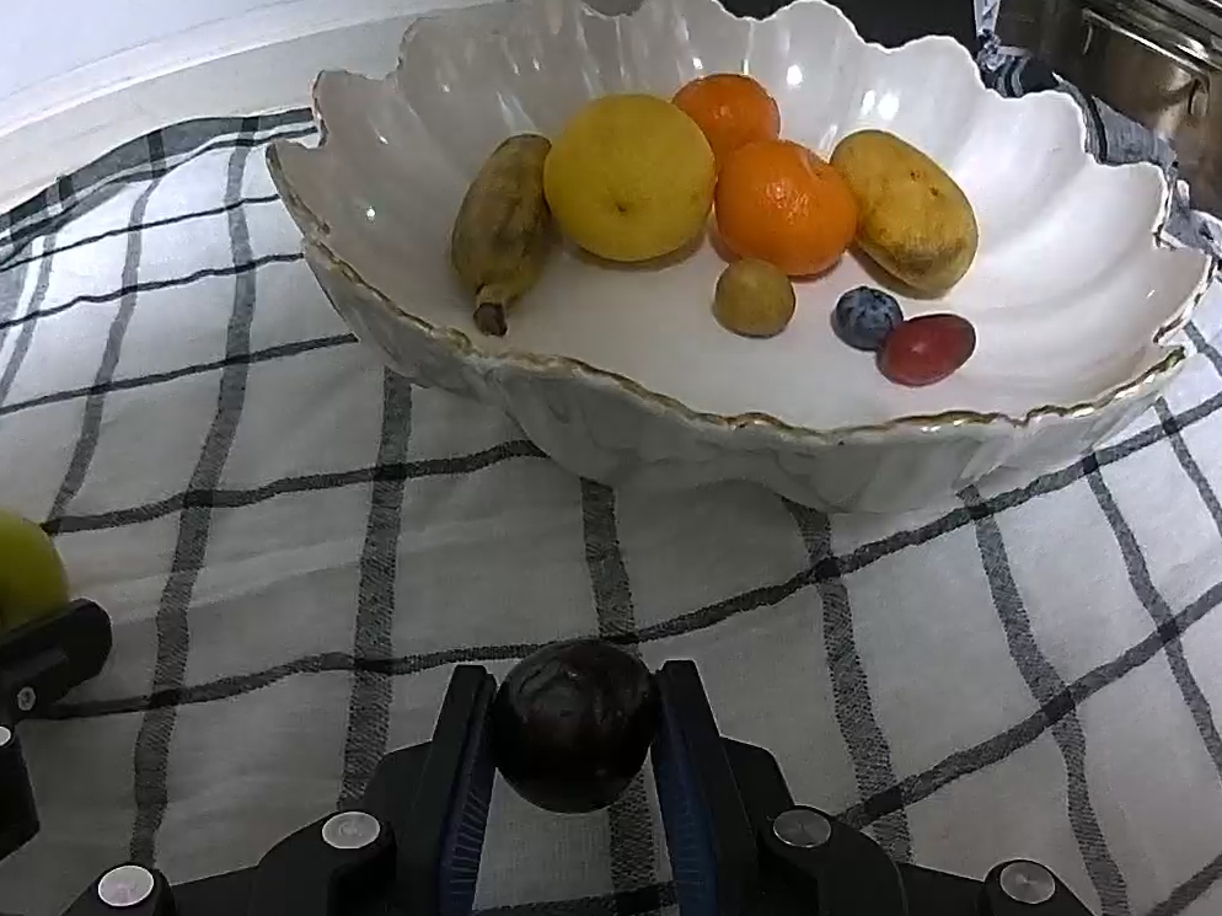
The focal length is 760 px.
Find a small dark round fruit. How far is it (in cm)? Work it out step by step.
Position in the image: (577, 708)
Edges: (501, 687), (644, 759)
Size in pixels = sqrt((644 - 501)^2 + (759 - 687)^2) = 160 px
Real size ≈ 2.4 cm
Depth = focal length * real size / size in pixels = 760 * 2.4 / 160 = 11.4 cm
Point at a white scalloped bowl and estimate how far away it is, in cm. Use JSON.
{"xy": [1049, 271], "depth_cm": 21.7}
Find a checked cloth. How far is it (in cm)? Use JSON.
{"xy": [1206, 670], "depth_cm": 14.7}
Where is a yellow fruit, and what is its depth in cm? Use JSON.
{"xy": [632, 171], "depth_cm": 21.1}
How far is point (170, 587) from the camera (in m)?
0.175
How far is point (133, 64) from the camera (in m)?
0.346
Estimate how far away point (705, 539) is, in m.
0.183
